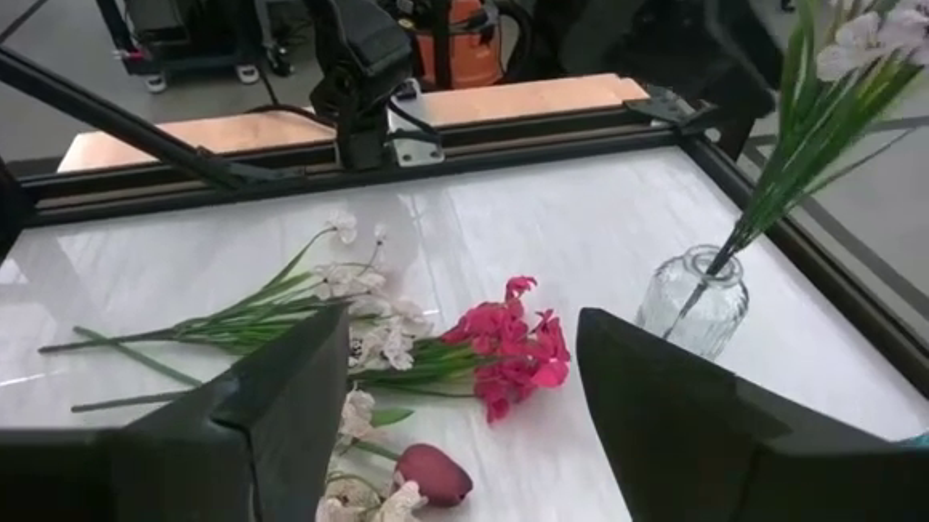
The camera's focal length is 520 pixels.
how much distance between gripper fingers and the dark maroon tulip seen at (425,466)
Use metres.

About 0.230 metres from the dark maroon tulip seen at (425,466).

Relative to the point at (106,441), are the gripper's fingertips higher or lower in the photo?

The gripper's fingertips are higher in the photo.

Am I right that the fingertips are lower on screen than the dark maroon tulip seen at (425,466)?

No.

